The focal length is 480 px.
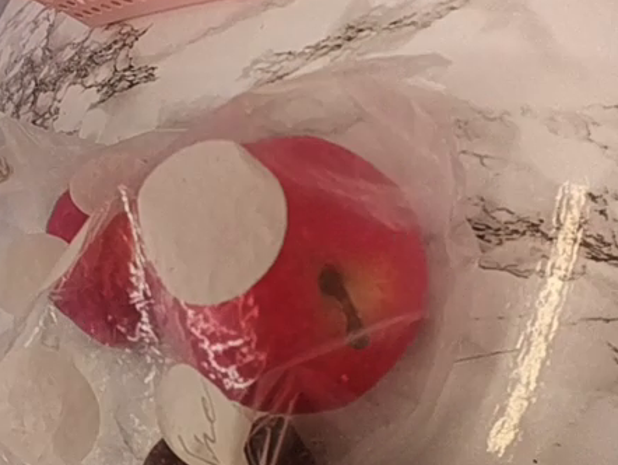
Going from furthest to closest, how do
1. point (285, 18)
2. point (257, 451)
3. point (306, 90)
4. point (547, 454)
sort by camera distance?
point (285, 18), point (306, 90), point (547, 454), point (257, 451)

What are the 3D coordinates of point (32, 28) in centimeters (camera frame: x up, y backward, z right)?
(24.5, -46.5, -31.3)

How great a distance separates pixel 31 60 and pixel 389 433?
0.488 m

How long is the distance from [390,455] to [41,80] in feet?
1.395

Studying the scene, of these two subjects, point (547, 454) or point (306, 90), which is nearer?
point (547, 454)

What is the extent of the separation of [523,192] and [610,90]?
0.049 meters

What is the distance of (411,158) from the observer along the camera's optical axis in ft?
0.550

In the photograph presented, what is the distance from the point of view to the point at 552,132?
144 millimetres

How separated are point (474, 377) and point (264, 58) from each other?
172mm

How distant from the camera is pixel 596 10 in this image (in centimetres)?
14.5

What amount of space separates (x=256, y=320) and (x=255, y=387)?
0.013 meters

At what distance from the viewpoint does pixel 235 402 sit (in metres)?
0.087

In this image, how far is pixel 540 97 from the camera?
150 mm

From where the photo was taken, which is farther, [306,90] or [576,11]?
[306,90]

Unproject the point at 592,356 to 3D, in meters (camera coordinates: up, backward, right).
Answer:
(-0.033, -0.119, 0.082)

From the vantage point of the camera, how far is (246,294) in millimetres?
91

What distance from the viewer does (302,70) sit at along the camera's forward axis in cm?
20.9

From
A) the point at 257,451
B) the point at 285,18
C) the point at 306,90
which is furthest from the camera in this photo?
the point at 285,18

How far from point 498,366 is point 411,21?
5.42 inches

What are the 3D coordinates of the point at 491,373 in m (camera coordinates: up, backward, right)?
(-0.041, -0.133, 0.055)

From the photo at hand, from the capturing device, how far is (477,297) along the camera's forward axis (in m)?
0.143

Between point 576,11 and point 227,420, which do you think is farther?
point 576,11

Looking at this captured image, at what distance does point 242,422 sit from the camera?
0.086 metres
